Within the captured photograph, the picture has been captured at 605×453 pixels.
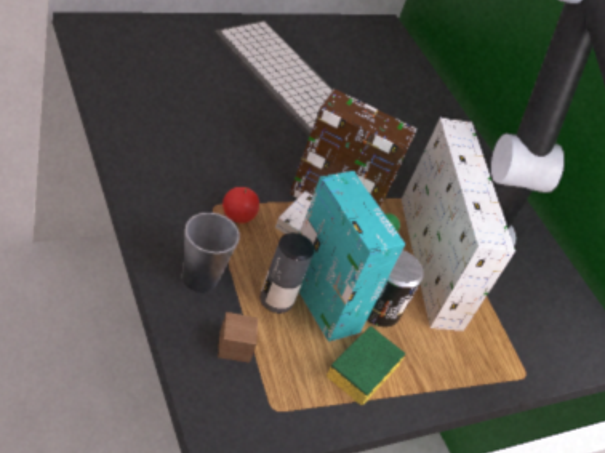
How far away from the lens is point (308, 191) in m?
1.478

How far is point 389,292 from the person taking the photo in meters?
1.285

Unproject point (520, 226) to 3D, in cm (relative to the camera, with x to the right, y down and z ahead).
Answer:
(40.9, 0.0, 160.3)

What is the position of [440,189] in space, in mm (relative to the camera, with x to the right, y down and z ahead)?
(225, -60, 1391)

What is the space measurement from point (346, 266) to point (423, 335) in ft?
0.738

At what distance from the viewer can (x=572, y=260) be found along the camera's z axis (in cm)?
160.5

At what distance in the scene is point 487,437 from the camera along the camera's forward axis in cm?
191.0

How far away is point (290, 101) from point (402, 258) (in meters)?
0.485

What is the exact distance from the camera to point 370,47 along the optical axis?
188.9cm

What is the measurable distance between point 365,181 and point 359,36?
607 millimetres

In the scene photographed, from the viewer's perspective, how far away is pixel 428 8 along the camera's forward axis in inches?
76.32

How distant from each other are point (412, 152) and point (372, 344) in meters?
0.517

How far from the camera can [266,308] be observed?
130.8 cm

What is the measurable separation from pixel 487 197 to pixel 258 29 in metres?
0.712

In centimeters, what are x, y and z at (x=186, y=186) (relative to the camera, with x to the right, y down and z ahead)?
(-19.6, -6.8, 144.9)

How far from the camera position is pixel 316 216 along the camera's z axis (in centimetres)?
126.3

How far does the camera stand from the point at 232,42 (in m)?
1.737
